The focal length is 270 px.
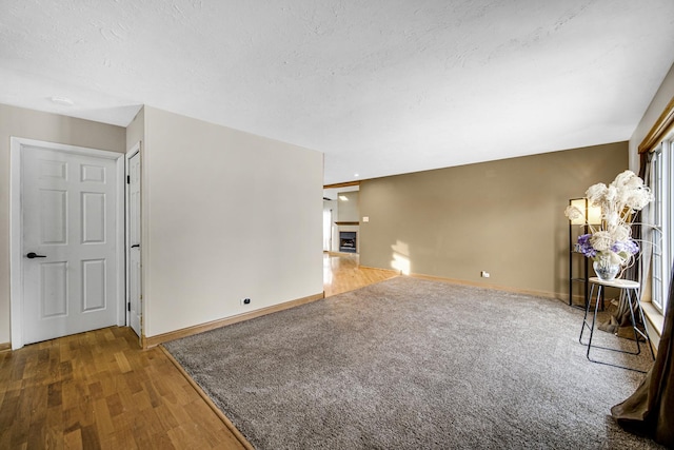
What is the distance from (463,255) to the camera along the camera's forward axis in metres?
5.43

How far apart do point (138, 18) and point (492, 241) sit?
552 centimetres

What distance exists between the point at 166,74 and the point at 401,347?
311cm

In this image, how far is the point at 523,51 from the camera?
1.83m

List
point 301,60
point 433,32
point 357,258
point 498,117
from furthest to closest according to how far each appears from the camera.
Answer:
point 357,258
point 498,117
point 301,60
point 433,32

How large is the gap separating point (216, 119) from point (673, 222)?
4.67 m

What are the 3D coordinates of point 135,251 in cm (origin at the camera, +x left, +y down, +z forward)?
(222, 29, 303)

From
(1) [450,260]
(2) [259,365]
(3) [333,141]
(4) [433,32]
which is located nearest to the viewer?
(4) [433,32]

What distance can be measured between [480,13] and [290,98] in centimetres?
160

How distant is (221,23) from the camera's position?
158 centimetres

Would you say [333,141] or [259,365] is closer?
[259,365]

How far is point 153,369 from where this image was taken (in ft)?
7.56

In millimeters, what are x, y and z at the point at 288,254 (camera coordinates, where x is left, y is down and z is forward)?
(706, 425, 3965)

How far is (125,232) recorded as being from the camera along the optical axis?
321 centimetres

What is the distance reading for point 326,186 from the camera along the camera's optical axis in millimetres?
8164

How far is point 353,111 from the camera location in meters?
2.83

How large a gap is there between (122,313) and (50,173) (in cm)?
168

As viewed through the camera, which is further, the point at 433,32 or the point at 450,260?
the point at 450,260

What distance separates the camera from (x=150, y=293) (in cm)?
268

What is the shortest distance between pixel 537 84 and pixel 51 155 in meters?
4.68

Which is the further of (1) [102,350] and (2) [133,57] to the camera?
(1) [102,350]

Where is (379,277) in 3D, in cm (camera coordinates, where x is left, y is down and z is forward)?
(-94, 116, 605)

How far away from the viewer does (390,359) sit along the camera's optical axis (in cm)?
246
